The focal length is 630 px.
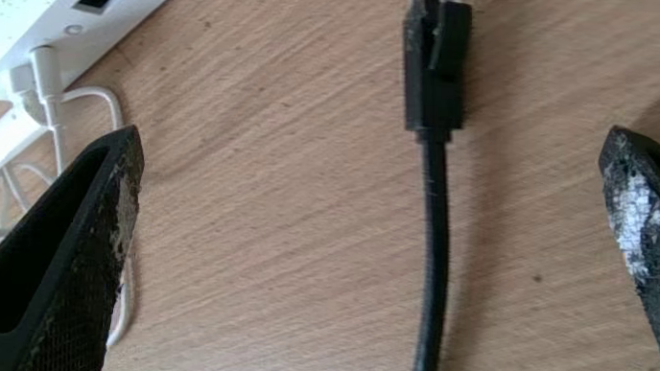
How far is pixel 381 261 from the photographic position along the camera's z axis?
15.2cm

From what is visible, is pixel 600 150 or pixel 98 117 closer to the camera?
pixel 600 150

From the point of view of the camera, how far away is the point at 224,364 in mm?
186

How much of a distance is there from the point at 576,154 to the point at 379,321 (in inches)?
2.38

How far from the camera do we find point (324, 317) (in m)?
0.162

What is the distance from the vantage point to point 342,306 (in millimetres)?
159

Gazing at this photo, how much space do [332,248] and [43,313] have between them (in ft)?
0.312

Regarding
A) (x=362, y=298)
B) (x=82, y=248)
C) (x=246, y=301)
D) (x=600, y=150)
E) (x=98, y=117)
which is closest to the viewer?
(x=82, y=248)

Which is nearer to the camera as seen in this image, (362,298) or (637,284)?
(637,284)

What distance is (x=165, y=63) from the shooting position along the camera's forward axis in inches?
8.08

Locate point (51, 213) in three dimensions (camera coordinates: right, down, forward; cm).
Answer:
(-4.2, 0.4, 9.1)

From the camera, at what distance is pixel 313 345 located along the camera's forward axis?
0.539 ft

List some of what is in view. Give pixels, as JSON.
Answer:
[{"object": "ethernet cable", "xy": [428, 227]}]

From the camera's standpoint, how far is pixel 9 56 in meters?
0.207

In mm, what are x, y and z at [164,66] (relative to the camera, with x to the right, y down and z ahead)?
(-56, -40, 205)

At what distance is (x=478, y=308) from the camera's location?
137 mm

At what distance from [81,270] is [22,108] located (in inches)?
5.82

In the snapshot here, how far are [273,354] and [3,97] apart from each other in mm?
154
